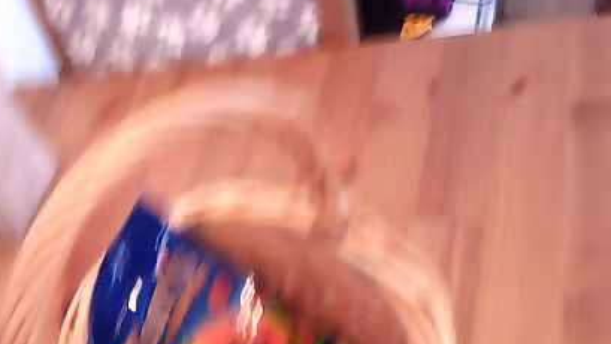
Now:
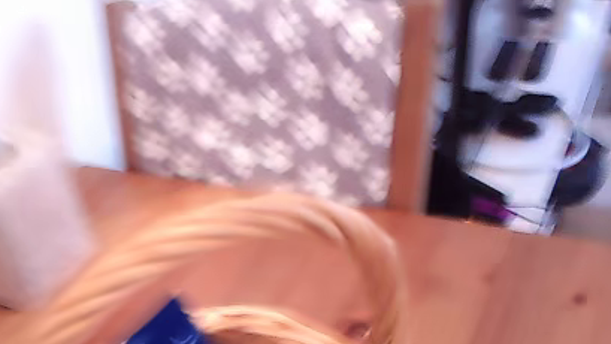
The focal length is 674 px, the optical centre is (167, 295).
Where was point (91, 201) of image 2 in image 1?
[38, 114]
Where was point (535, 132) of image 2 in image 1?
out of view
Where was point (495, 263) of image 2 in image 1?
[434, 74]
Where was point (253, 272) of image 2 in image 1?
[211, 147]
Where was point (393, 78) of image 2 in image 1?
out of view
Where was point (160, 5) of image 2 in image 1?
out of view
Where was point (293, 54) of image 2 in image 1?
out of view
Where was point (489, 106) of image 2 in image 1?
out of view
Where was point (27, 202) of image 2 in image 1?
out of view
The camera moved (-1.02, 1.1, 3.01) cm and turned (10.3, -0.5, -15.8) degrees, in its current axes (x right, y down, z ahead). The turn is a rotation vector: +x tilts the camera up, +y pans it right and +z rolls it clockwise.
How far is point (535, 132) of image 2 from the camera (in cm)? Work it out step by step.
Same point in image 1: out of view, so can't triangulate
Depth by eye ≈ 132.7 cm
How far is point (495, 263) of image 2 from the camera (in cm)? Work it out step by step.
Same point in image 1: (434, 74)
Lens distortion: small
Without the rotation = (434, 74) rotated by (-10.3, 0.5, 15.8) degrees = (465, 278)
Disparity in x = 465 − 495 = -30 px
Pixels from centre = 465 − 167 = 298 px
Depth = (focal length × move right − pixels from centre × move ahead) ÷ disparity = (674 × (-1.02) − 298 × 3.01) ÷ (-30) = (-687.48 − 896.98) ÷ (-30) = -1584.46 ÷ (-30) = 52.8 cm
